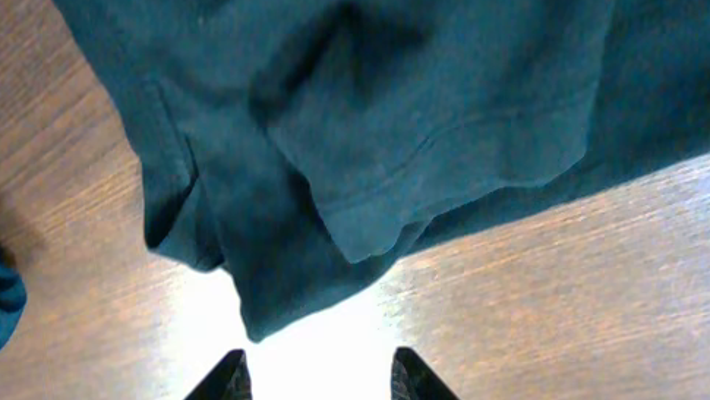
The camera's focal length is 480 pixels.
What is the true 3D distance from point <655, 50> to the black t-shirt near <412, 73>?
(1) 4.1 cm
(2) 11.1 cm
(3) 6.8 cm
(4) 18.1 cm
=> 3
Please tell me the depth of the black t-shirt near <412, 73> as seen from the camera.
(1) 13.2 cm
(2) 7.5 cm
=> 1
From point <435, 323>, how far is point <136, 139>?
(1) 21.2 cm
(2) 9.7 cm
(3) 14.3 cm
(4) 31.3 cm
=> 3
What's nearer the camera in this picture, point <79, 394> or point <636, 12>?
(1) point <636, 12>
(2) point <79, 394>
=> 1
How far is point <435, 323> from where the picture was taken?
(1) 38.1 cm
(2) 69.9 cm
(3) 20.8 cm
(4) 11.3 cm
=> 3
